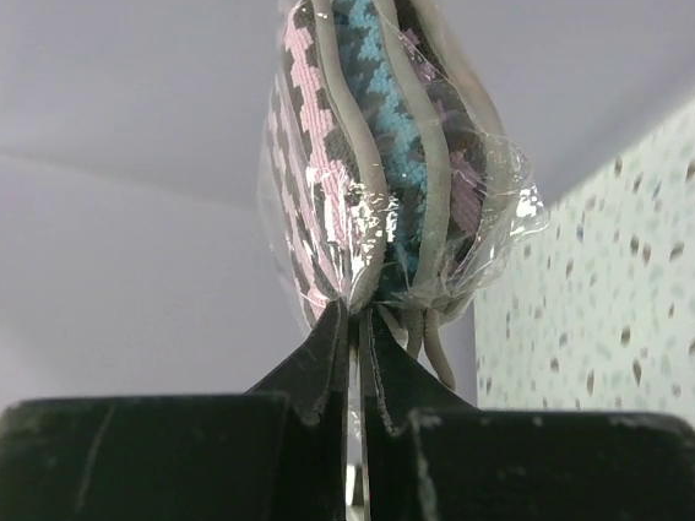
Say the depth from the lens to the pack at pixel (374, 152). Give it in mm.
130 millimetres
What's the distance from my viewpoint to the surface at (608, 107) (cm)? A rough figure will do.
60 centimetres
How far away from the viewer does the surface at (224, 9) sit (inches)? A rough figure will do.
21 inches
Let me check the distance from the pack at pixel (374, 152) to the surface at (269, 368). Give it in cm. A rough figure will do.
74 centimetres
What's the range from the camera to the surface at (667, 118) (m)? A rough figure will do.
0.57 metres
